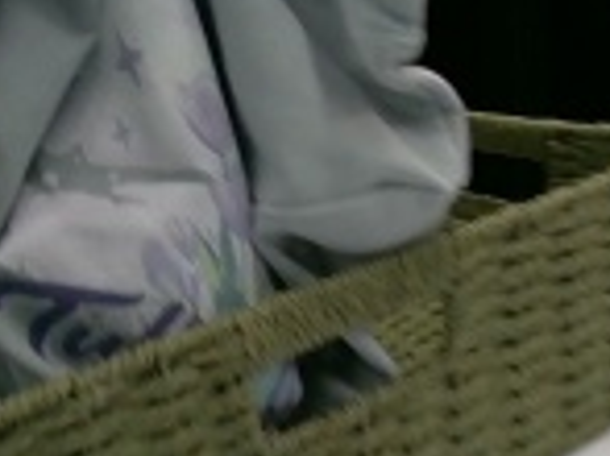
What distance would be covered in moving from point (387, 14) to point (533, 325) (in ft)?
0.488

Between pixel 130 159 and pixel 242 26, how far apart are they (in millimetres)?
49

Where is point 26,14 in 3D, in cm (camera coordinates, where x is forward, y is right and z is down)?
(25.1, -7.6, -5.8)

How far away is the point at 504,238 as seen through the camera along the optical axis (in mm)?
322

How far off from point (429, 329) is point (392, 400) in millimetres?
32

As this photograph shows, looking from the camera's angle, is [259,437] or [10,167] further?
[259,437]

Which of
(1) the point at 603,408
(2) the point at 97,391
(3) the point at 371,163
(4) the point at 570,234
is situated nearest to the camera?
(2) the point at 97,391

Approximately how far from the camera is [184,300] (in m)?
0.264

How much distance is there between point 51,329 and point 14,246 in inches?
1.02

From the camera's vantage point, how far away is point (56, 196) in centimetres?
25.9

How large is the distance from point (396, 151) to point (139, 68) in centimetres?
7.7

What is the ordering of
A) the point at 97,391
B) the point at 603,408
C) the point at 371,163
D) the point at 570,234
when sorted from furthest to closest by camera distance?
the point at 603,408, the point at 570,234, the point at 371,163, the point at 97,391

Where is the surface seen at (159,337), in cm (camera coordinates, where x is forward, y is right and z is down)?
(26.2, -4.3, 3.3)

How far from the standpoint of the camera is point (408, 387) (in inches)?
12.26

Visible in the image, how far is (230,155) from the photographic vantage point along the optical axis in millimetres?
269

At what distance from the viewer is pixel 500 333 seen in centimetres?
33.2

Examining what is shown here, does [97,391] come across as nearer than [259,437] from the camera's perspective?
Yes

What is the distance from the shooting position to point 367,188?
0.896 feet

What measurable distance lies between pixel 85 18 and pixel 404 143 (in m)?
0.096

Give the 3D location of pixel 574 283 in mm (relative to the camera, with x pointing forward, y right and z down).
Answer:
(350, 104, 22)

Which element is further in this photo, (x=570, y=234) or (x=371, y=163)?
(x=570, y=234)

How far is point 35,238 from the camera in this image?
255mm

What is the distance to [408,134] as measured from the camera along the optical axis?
27.0 centimetres
